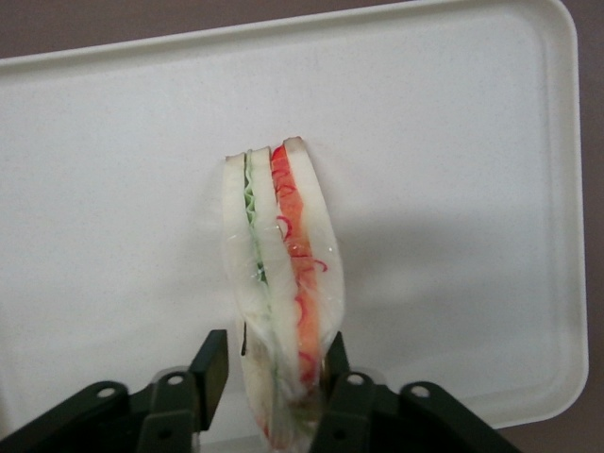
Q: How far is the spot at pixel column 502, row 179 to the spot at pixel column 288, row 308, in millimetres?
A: 164 mm
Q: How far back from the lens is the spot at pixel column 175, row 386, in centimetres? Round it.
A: 11 cm
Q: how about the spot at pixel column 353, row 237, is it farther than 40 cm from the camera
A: nope
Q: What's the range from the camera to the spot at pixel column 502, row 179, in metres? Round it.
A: 0.22 m
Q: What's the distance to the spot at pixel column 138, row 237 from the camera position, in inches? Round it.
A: 9 in
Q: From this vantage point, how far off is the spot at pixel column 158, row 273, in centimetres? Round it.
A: 22 cm
